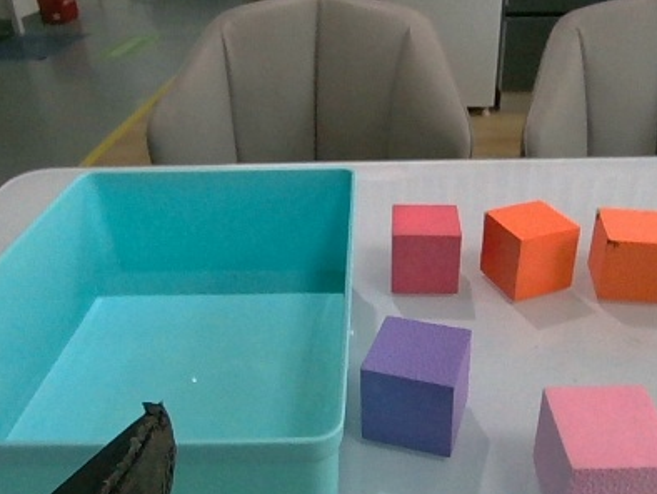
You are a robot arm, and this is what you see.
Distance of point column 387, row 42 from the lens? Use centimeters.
Point column 387, row 42 sits about 101.6 cm away.
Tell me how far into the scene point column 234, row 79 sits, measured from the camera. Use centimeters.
Maybe 104.3 cm.
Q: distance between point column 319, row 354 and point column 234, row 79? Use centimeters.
~64.2 cm
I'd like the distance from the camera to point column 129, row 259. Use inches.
Close to 24.5 in.
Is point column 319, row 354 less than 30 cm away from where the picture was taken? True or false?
false
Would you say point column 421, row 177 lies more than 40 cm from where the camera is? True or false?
true
